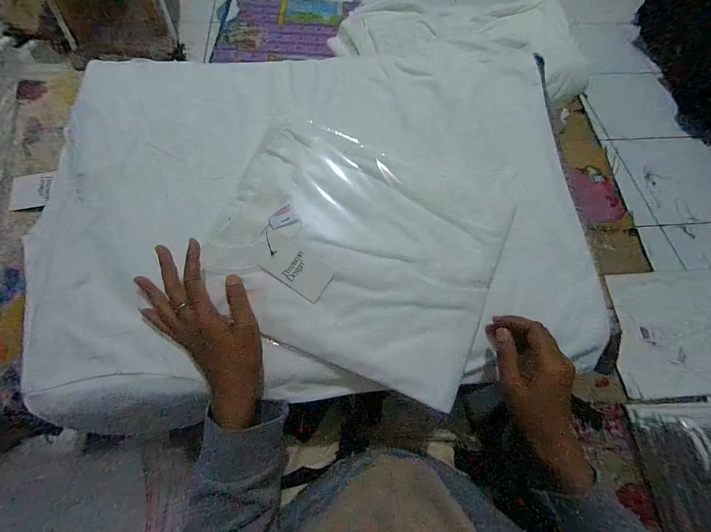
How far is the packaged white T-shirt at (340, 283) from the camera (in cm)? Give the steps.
Edges: (222, 212), (478, 322)
True size ≈ 32.6 cm
Size in the image = sqrt((478 - 222)^2 + (322 - 212)^2) = 279 px
Focal length ≈ 320 px
Distance from the camera = focal length * true size / size in the image = 320 * 32.6 / 279 = 37.4 cm
